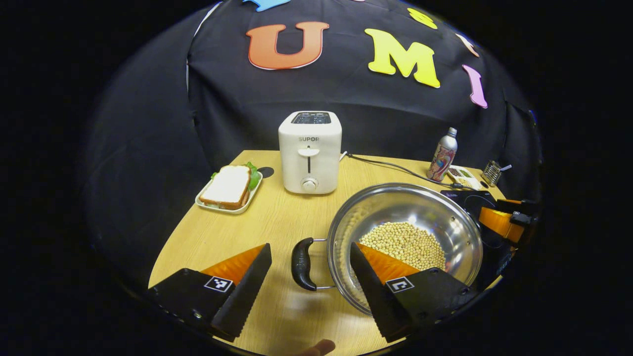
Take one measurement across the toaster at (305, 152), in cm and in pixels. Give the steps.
True span ~ 10.9 cm
Edge pixels: (280, 152), (340, 152)
Span in the image = 340 - 280 = 60 px
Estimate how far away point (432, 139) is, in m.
0.55
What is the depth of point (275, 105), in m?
0.48
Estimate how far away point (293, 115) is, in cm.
36.3
